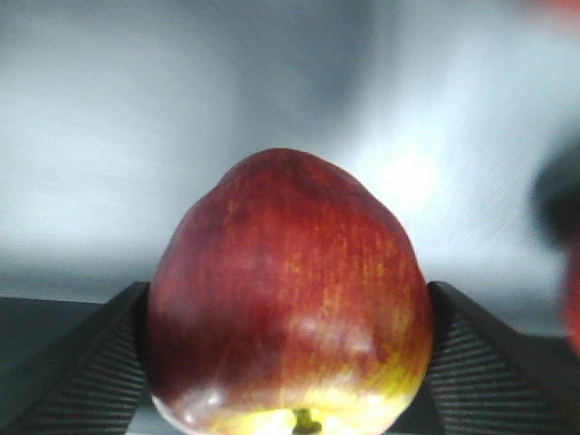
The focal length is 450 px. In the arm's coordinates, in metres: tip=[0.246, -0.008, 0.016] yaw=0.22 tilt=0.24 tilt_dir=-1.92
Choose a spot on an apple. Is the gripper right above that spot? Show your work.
Apple: pixel (291, 312)
Going straight down, the gripper lands at: (316, 148)
Offset right in the picture ≈ 0.003 m
Offset up in the picture ≈ 0.029 m, after correcting for the viewing angle (in raw pixels, the point is below the landing spot)
Picture right, in the arm's axes = (cos(yaw), sin(yaw)) = (cos(0.22), sin(0.22)) = (0.976, 0.218)
Picture up, in the arm's axes = (-sin(yaw), cos(yaw)) = (-0.218, 0.976)
Move = offset right × picture right + offset up × picture up = 0.003 × (0.976, 0.218) + 0.029 × (-0.218, 0.976) = (-0.003, 0.029) m
Target = tip + move = (0.246, -0.008) + (-0.003, 0.029) = (0.243, 0.021) m
Distance to move = √((-0.003)² + 0.029²) = 0.029 m
Lined up (within 0.02 m)? 0.029 ≥ 0.02, so no
